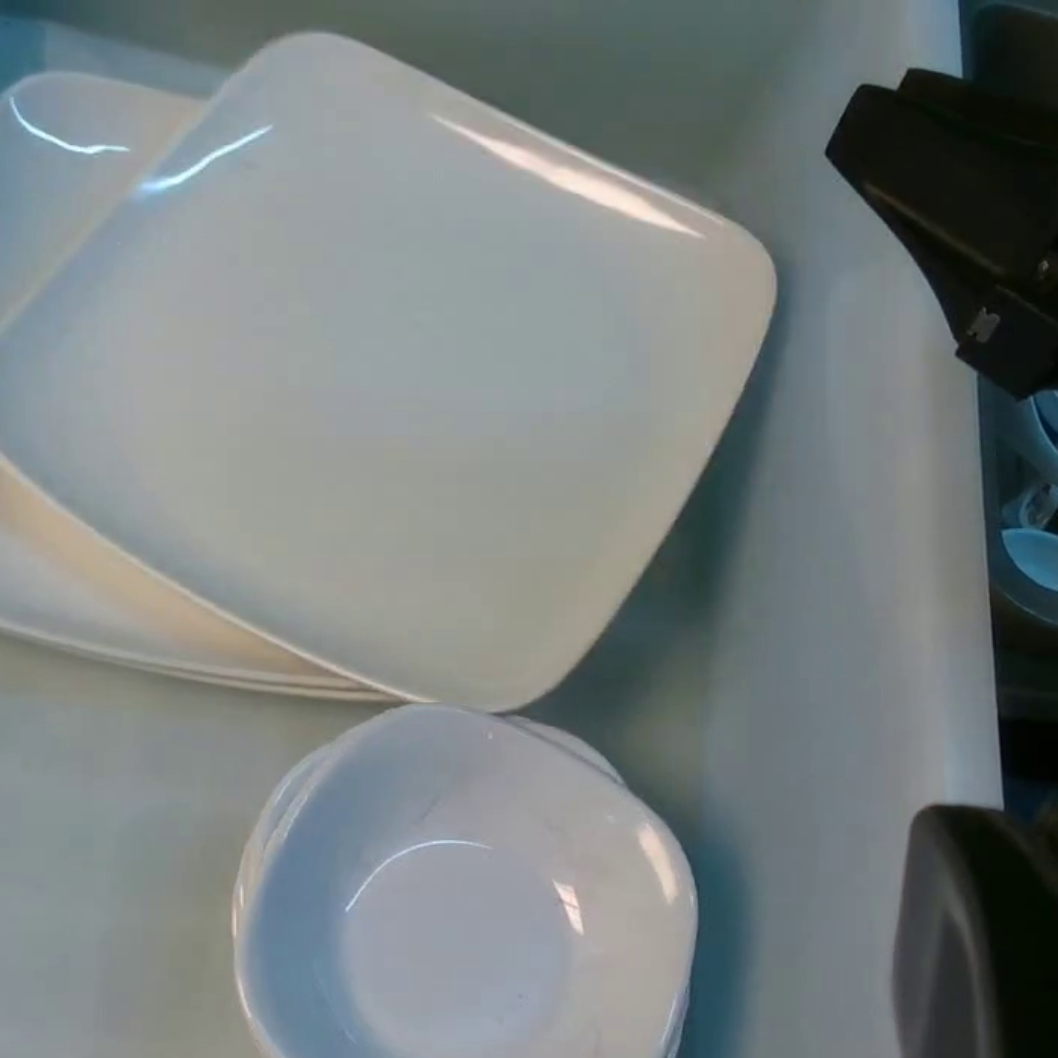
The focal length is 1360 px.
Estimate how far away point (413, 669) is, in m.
0.463
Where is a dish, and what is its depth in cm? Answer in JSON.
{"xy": [364, 380], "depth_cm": 51.3}
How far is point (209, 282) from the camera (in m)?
0.511
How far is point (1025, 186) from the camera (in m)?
0.331
